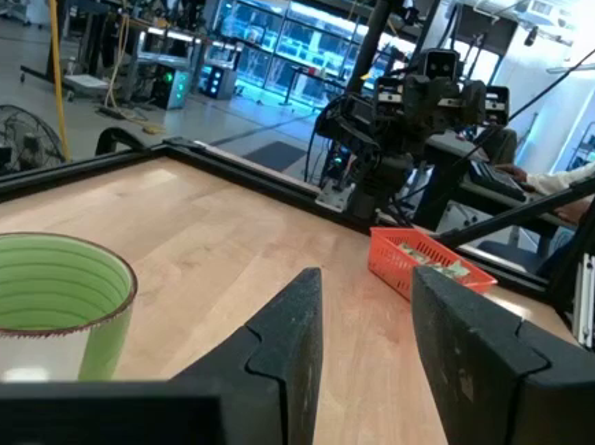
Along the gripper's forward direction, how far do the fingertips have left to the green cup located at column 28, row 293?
The green cup located at column 28, row 293: 112 mm.
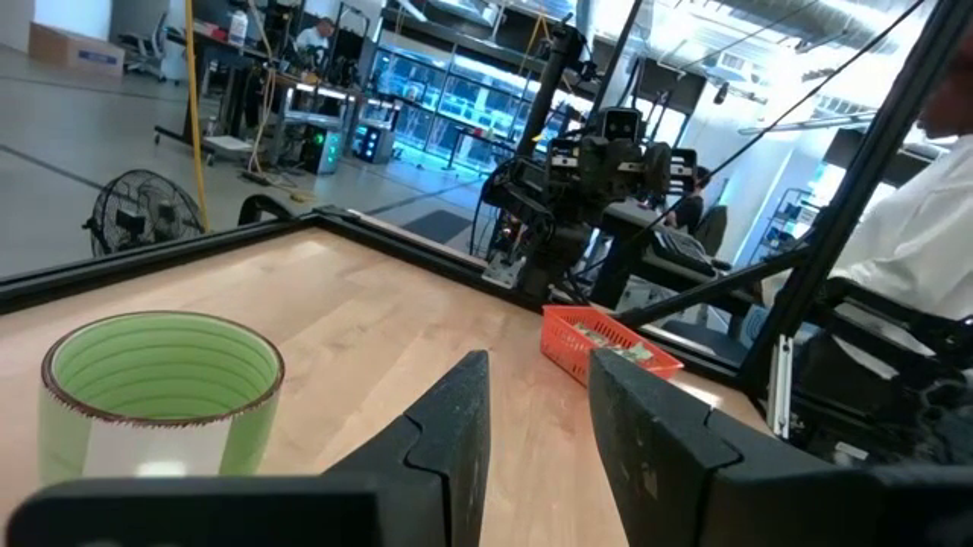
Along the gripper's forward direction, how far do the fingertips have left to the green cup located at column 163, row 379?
The green cup located at column 163, row 379: 112 mm.
